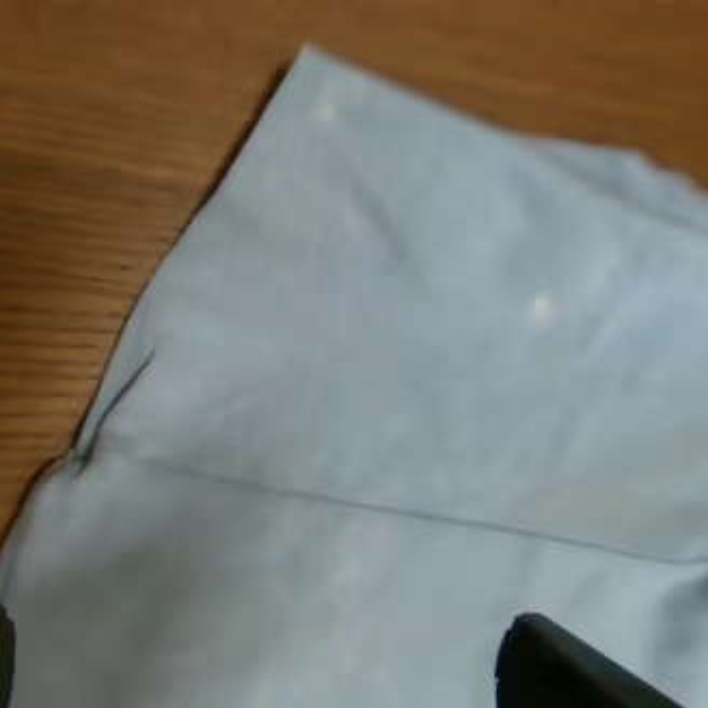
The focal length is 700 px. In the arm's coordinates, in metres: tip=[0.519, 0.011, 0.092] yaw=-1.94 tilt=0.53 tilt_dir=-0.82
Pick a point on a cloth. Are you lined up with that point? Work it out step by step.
Cloth: pixel (467, 359)
Where the gripper would land: (170, 523)
Error right in the picture ≈ 0.086 m
Error up in the picture ≈ 0.045 m
Picture right, in the arm's axes = (cos(yaw), sin(yaw)) = (cos(-1.94), sin(-1.94)) = (-0.361, -0.933)
Picture up, in the arm's axes = (-sin(yaw), cos(yaw)) = (0.933, -0.361)
Move = error right × picture right + error up × picture up = 0.086 × (-0.361, -0.933) + 0.045 × (0.933, -0.361) = (0.011, -0.096) m
Goal = tip + move = (0.519, 0.011) + (0.011, -0.096) = (0.530, -0.085) m
Length of the move = √(0.011² + (-0.096)²) = 0.097 m
Lined up (within 0.02 m)? 0.097 ≥ 0.02, so no
